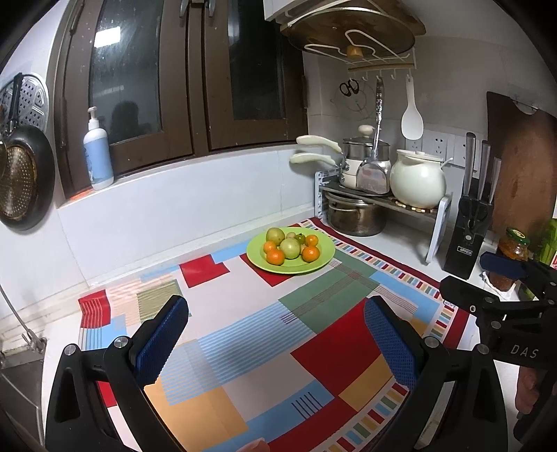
[INFO] Euclidean distance the green plate seen at (x=323, y=255) to the white ceramic pot seen at (x=417, y=181): 28.9 centimetres
[INFO] less depth (pixel (x=406, y=161) vs the colourful patchwork cloth seen at (x=313, y=347)): The colourful patchwork cloth seen at (x=313, y=347)
[INFO] estimated depth of the green plate seen at (x=323, y=255): 50.2 centimetres
[INFO] the white ceramic pot seen at (x=417, y=181) z-depth: 39.6 centimetres
[INFO] nearest to cam (pixel (x=292, y=127)|pixel (x=373, y=187)): Pixel (x=373, y=187)
[INFO] pixel (x=267, y=119) depth value: 58.2 centimetres
[INFO] 3D distance between the colourful patchwork cloth seen at (x=313, y=347) and pixel (x=292, y=127): 63.9 centimetres
[INFO] pixel (x=260, y=405)/pixel (x=443, y=151) farther from lens: Pixel (x=443, y=151)
